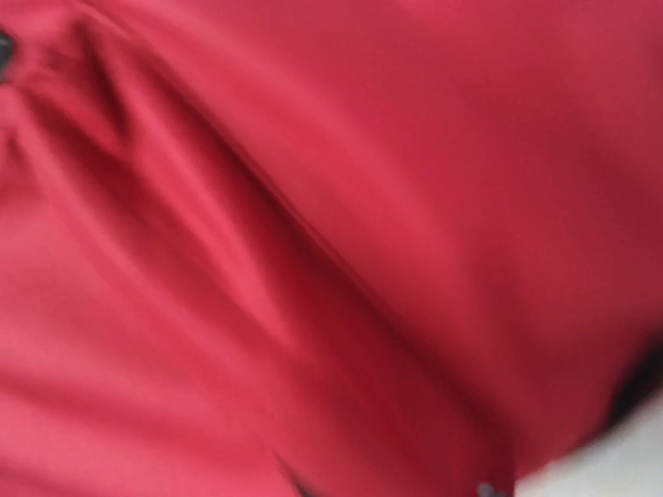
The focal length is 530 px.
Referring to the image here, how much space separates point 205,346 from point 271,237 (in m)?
0.037

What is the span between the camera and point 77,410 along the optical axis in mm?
171

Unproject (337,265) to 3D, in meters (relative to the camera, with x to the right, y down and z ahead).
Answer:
(0.003, 0.005, 0.163)

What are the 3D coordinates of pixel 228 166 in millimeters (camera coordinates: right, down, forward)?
(-28, -24, 149)

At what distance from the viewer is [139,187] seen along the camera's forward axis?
151mm

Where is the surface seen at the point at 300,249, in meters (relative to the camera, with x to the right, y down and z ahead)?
(-0.008, 0.000, 0.157)

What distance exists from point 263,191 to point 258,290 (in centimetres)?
2.9

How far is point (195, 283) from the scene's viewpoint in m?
0.149

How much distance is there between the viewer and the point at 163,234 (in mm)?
149

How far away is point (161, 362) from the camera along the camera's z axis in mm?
163

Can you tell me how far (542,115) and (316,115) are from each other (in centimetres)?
7.0

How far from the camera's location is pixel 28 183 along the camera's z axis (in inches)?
6.80

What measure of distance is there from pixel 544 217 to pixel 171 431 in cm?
14.1

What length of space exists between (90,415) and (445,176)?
0.144 metres

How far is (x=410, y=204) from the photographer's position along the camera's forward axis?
159 millimetres

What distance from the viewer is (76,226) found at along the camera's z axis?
0.148 meters

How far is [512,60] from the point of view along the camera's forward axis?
149 mm

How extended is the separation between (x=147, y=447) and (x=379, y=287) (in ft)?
0.314
